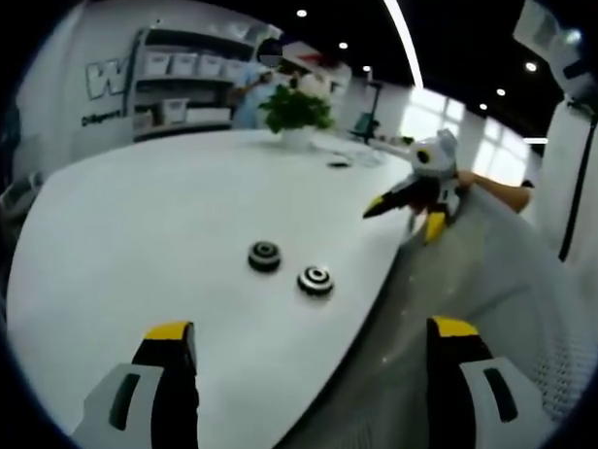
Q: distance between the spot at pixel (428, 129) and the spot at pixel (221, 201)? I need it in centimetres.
481.6 cm
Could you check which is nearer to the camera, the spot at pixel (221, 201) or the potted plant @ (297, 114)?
the spot at pixel (221, 201)
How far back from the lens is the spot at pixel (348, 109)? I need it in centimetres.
438.2 cm
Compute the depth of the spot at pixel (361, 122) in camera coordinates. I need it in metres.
1.947 m
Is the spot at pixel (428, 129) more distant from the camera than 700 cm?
no
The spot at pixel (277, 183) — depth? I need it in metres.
0.521 m
